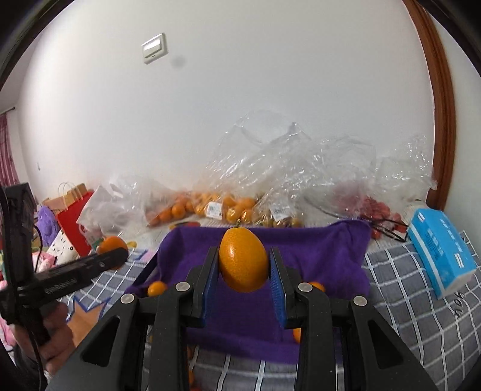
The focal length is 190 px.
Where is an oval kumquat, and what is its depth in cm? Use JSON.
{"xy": [243, 259], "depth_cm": 10.1}
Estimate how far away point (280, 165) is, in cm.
38.0
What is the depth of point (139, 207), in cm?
38.7
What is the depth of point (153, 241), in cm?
40.7
